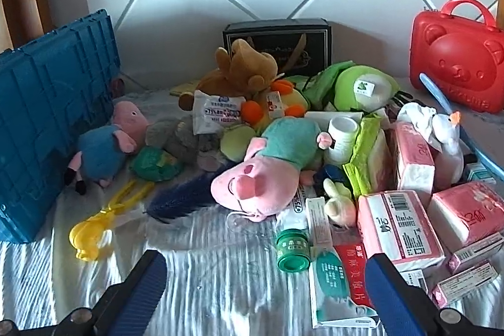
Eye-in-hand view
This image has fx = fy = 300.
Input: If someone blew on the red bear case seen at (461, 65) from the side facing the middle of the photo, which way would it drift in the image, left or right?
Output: right
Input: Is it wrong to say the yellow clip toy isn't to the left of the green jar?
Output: yes
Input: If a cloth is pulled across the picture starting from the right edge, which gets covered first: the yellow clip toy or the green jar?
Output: the green jar
